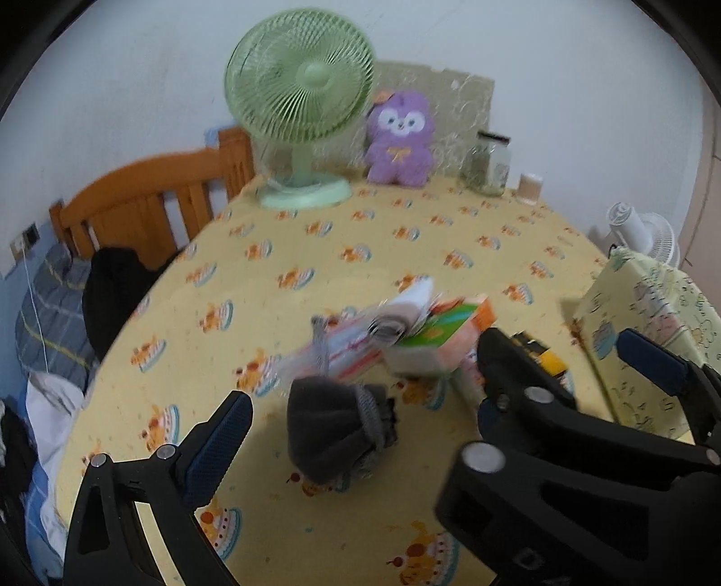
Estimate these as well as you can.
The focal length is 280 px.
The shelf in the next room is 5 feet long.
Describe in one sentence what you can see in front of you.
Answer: A table with a yellow patterned cover holds a green fan, a purple plush toy, a glass jar and a small pile of items including a dark grey cloth bundle, with black gripper parts in the foreground and a wooden chair to the left.
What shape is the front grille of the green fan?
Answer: Round, like a circle.
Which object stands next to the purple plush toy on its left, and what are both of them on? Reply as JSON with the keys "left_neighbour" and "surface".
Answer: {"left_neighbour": "green fan", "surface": "table"}
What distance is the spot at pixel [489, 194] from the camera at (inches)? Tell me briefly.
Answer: 20.0 in or so.
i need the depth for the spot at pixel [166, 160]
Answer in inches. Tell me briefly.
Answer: Looks like 19.4 in.
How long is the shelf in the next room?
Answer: The shelf in the next room is 5 feet long.
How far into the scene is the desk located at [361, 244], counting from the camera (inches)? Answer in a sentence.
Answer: The camera is 12.9 in from the desk located at [361, 244].
